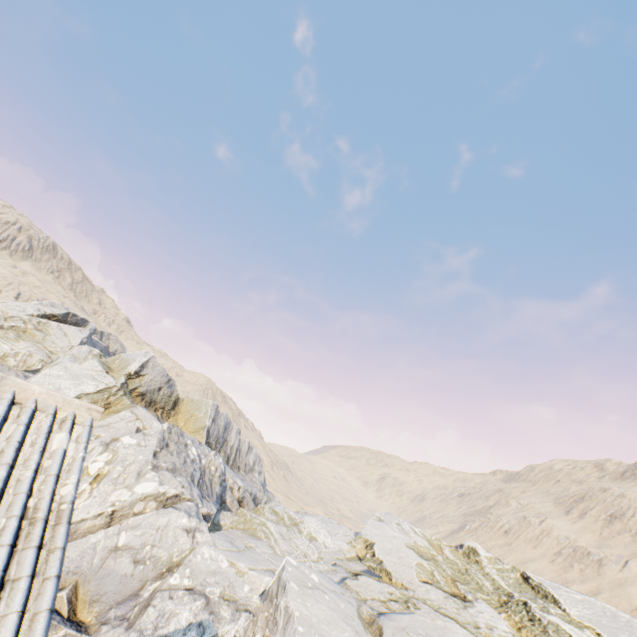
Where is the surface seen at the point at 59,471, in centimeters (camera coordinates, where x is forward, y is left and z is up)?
(288, 235, -138)

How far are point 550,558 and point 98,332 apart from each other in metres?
74.2

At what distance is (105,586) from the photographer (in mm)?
9320

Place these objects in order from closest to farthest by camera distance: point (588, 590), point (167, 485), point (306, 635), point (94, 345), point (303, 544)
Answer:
point (306, 635)
point (167, 485)
point (303, 544)
point (94, 345)
point (588, 590)

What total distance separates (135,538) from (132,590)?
1600mm

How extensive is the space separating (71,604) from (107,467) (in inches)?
206

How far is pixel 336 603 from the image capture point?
9273mm

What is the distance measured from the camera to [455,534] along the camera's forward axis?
69438mm

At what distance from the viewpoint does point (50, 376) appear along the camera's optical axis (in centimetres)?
2038

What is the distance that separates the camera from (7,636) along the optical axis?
2031 mm

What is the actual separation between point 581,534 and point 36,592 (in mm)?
82768

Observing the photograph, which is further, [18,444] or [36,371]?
[36,371]

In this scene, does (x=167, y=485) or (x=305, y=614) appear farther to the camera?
(x=167, y=485)

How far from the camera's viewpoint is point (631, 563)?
1772 inches

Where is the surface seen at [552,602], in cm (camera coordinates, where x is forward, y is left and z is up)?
(1184, -872, -1057)

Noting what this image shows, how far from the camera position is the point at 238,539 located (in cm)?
1564

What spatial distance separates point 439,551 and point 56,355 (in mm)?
29090

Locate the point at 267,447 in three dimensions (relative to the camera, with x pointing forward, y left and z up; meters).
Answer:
(77.31, 12.44, -31.29)

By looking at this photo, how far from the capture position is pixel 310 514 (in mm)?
20203

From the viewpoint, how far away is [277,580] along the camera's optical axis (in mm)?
9609

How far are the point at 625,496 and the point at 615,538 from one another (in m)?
18.0

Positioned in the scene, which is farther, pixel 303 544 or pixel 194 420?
pixel 194 420

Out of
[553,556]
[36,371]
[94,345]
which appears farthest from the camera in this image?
[553,556]
